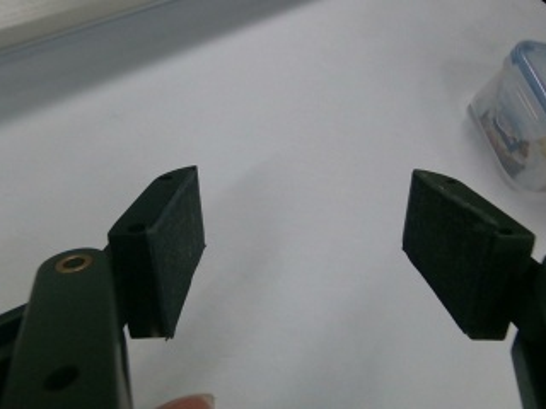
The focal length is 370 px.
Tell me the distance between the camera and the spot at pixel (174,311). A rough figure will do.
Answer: around 3 inches
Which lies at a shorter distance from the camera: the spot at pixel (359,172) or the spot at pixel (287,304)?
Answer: the spot at pixel (287,304)
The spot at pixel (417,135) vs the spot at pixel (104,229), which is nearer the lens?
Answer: the spot at pixel (104,229)
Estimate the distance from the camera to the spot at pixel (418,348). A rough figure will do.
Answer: around 7 inches
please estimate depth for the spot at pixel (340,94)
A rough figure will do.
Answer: around 9 inches
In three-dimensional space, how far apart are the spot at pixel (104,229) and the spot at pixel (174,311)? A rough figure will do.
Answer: around 3 inches
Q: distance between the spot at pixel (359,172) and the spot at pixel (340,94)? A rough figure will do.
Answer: around 2 inches
